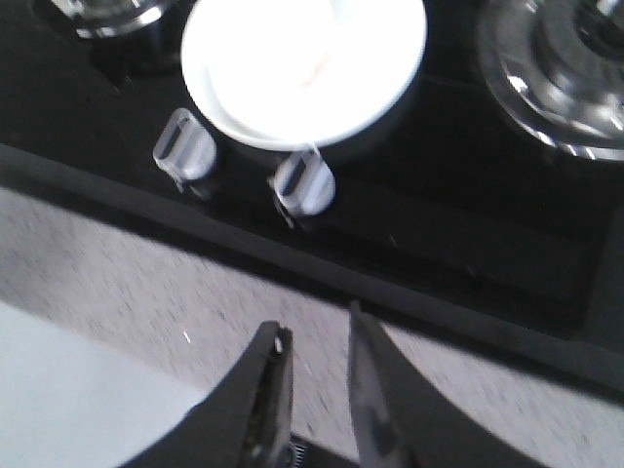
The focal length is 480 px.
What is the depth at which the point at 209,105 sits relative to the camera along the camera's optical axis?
36.8 cm

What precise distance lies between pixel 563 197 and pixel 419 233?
9.4 cm

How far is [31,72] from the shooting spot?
0.434 meters

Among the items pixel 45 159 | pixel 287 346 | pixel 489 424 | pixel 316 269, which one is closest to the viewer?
pixel 287 346

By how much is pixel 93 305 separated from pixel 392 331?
0.224 m

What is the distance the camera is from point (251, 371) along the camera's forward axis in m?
0.082

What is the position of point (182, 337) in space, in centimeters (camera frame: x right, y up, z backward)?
(-9.0, -8.2, -34.4)

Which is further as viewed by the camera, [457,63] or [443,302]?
[457,63]

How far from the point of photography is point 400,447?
6.6 cm

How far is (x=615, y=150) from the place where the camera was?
1.022 feet

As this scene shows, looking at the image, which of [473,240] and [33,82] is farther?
[33,82]

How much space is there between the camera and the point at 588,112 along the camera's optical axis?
317 millimetres

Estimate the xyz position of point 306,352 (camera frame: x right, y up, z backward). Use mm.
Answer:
(-1, -87, -324)

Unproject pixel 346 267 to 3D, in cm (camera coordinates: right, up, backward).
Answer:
(2.6, -3.1, -33.1)

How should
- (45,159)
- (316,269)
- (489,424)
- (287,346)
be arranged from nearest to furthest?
(287,346), (489,424), (316,269), (45,159)

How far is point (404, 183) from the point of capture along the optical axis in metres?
0.339

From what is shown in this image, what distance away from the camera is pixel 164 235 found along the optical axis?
1.208 ft

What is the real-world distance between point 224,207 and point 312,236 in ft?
0.239

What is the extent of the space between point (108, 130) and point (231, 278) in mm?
170

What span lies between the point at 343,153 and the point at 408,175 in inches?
1.96

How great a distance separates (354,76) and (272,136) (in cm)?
7.7

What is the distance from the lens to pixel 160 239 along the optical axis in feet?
1.207
